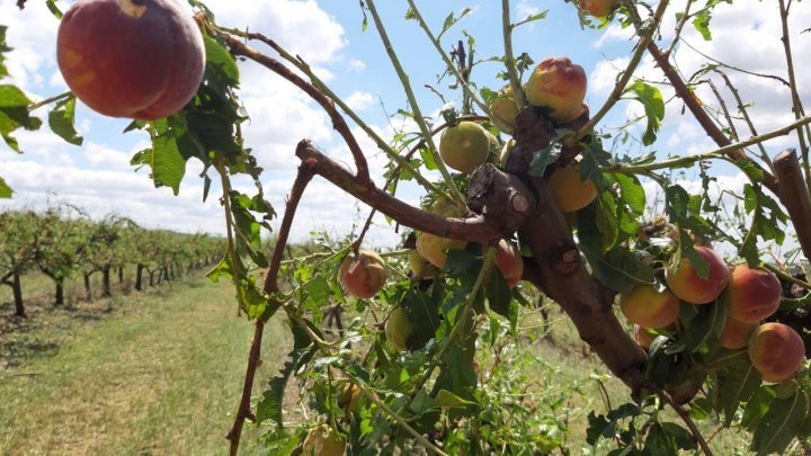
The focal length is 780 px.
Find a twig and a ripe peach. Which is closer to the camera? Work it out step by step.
Twig: pixel (312, 95), depth ≈ 57.9 cm
Ripe peach: pixel (558, 88), depth ≈ 88.4 cm
Comparison: 57.9 < 88.4
Closer to the camera: twig
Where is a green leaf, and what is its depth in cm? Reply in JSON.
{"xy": [281, 381], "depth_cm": 79.5}
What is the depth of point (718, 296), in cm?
90.3
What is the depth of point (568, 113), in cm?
90.5
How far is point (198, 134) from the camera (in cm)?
55.2
